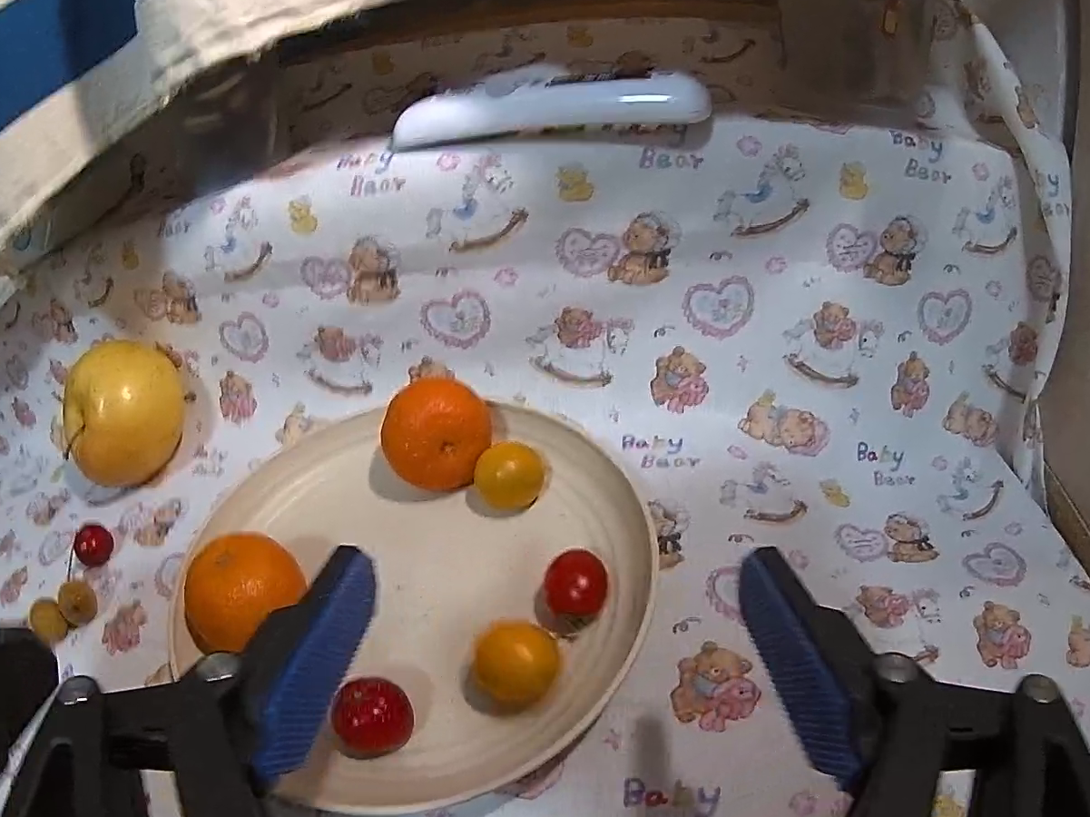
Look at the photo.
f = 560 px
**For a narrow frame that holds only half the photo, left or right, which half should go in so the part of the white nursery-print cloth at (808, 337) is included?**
right

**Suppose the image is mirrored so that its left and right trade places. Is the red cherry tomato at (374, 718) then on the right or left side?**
right

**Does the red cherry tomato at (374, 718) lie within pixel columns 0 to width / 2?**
yes

